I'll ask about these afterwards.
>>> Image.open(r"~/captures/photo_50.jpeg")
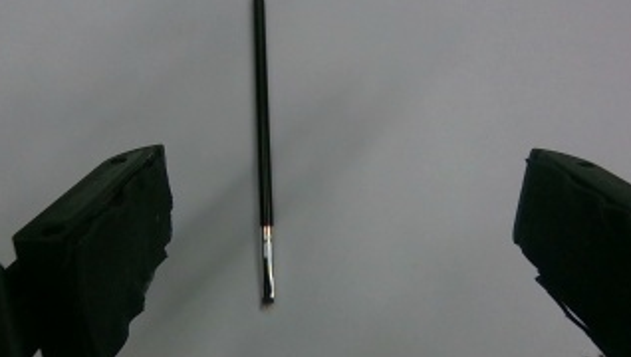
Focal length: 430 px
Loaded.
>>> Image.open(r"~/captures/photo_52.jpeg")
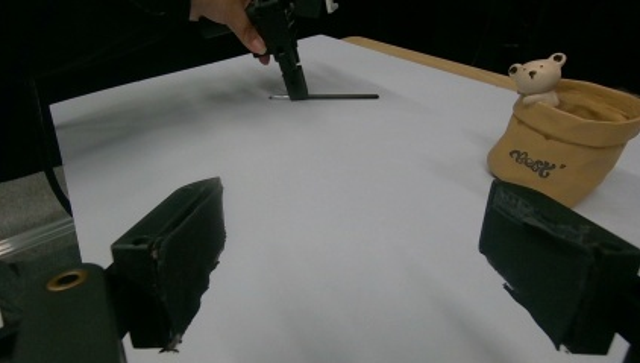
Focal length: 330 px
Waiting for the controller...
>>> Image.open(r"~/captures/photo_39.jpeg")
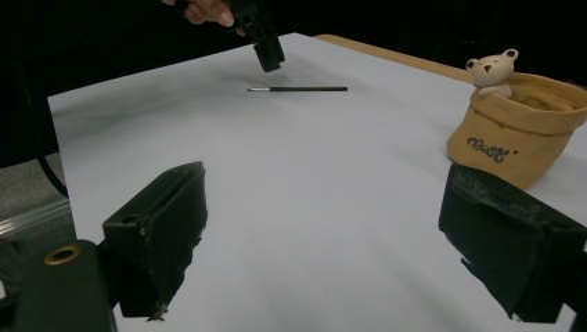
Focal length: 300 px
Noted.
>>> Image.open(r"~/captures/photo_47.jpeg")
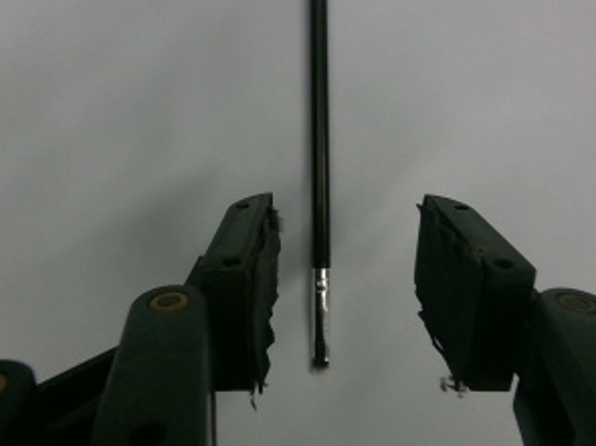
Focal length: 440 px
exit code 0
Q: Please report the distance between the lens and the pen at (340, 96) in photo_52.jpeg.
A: ~17.4 inches
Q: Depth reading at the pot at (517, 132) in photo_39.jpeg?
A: ~9.0 inches
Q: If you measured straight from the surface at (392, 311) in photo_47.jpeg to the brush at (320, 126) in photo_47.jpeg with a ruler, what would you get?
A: ~2.6 inches
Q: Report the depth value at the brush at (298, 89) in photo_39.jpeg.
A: ~17.4 inches
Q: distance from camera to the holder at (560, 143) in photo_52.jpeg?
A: ~9.1 inches
